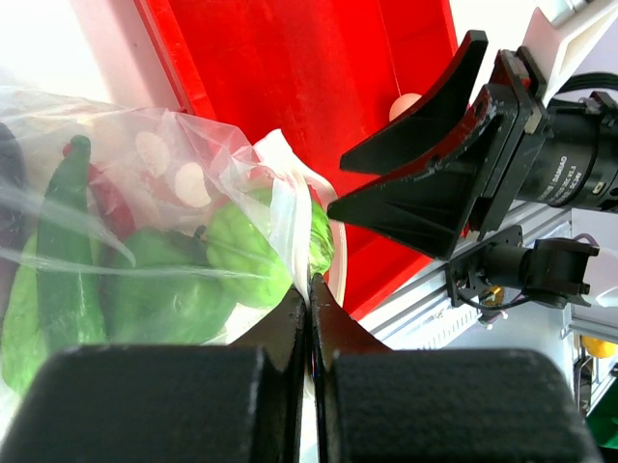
Question: From this vantage point, how far off is the bag near (145, 145), in centimeters? Format: JSON
Answer: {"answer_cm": 27.2}

Question: i need the depth for the surface at (563, 432)
Use centimeters. Format: JSON
Answer: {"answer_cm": 3.1}

Question: How far are the surface at (152, 67) and the surface at (387, 190) from each other, in centimeters? Format: JSON
Answer: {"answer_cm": 20.8}

